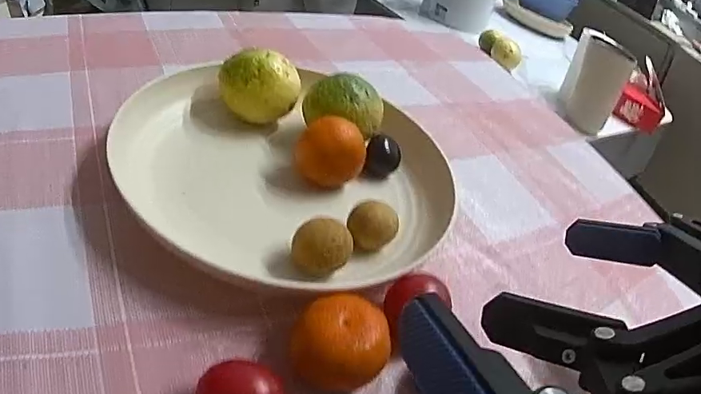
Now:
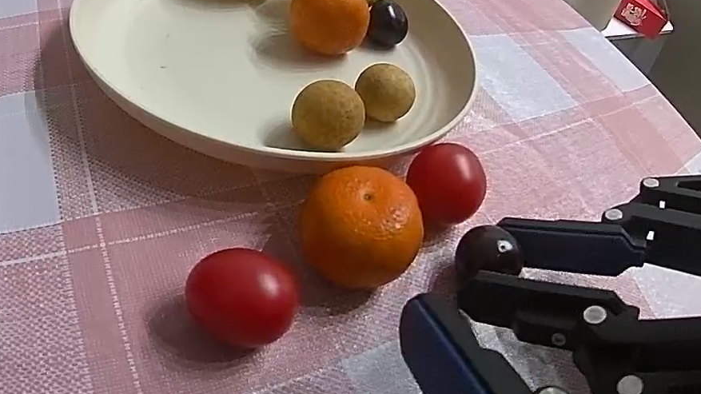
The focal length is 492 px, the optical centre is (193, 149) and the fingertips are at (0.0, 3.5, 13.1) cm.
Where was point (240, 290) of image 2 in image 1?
[238, 390]
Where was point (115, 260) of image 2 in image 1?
[139, 361]
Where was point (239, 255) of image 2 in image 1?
[239, 364]
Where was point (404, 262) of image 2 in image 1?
[373, 373]
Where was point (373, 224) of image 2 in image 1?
[347, 344]
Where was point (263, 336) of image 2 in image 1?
out of view
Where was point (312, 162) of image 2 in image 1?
[304, 291]
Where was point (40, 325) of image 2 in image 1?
out of view
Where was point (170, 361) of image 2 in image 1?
out of view
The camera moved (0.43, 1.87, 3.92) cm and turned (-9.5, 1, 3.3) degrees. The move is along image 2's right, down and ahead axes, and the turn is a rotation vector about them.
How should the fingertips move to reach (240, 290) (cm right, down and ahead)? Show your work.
In image 1: (238, 390)
Lens distortion: too large to triangulate
Depth ≈ 12.7 cm
Right of the camera ≈ 1.3 cm
Down from the camera ≈ 3.8 cm
Offset = (right, down, depth) - fingertips = (1.3, 3.8, 12.7) - (0.0, 3.5, 13.1) = (1.3, 0.3, -0.4) cm
Between the fingers? yes
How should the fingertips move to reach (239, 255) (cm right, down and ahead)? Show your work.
In image 1: (239, 364)
Lens distortion: too large to triangulate
Depth ≈ 13.5 cm
Right of the camera = (x - centre x) · depth / focal length = (239 - 193) · 13.5 / 492 = 1.3 cm
Down from the camera = (y - centre y) · depth / focal length = (255 - 149) · 13.5 / 492 = 2.9 cm
Offset = (right, down, depth) - fingertips = (1.3, 2.9, 13.5) - (0.0, 3.5, 13.1) = (1.3, -0.6, 0.4) cm
Between the fingers? maybe
